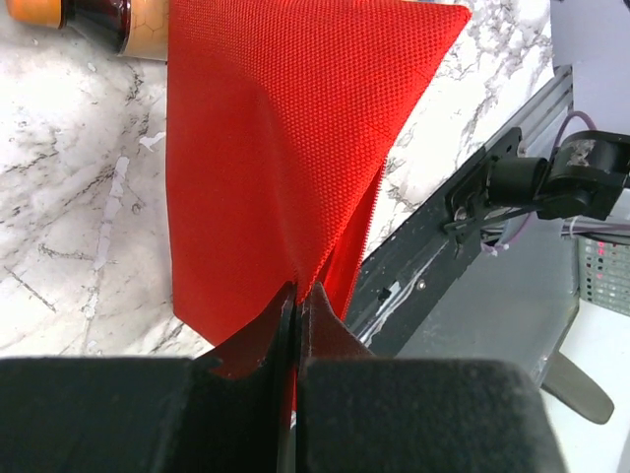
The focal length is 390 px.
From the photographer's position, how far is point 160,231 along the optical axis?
23.0cm

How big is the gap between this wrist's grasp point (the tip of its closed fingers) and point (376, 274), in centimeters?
23.8

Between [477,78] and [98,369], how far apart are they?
50.8 cm

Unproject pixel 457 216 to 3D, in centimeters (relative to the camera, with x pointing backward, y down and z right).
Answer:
(-45.2, -3.0, 16.2)

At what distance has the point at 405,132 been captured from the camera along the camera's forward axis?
0.373 m

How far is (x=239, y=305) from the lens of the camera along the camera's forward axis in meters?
0.167

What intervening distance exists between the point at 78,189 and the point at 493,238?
50.0 centimetres

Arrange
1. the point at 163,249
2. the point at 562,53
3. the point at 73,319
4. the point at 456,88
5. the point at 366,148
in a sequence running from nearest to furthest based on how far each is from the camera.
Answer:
the point at 366,148 → the point at 73,319 → the point at 163,249 → the point at 456,88 → the point at 562,53

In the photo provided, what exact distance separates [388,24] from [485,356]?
0.593 metres

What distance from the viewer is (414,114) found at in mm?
379

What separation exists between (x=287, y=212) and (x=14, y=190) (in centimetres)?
15.0

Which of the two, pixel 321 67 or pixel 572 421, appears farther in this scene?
pixel 572 421

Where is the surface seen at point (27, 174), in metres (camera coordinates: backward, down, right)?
(-0.183, -0.032, -0.140)

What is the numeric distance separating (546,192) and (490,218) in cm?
8.7

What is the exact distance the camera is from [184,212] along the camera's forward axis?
0.172 meters

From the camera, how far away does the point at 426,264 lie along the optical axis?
1.417 ft

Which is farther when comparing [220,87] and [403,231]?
[403,231]

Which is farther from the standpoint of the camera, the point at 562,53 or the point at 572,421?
the point at 572,421

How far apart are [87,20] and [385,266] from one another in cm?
30.1

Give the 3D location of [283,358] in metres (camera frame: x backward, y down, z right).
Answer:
(-0.076, 0.023, -0.007)

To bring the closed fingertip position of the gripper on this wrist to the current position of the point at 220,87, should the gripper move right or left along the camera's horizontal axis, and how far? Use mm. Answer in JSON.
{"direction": "left", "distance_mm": 26}

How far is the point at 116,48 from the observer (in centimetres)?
17.7

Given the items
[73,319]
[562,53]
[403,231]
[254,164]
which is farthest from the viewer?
[562,53]

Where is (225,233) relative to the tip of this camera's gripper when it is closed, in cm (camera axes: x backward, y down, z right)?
(-0.7, -2.2, -3.0)

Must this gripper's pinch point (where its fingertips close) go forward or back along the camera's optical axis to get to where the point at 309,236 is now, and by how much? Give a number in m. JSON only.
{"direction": "back", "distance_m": 0.037}

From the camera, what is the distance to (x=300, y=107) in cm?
11.2

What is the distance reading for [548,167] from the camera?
43.2 centimetres
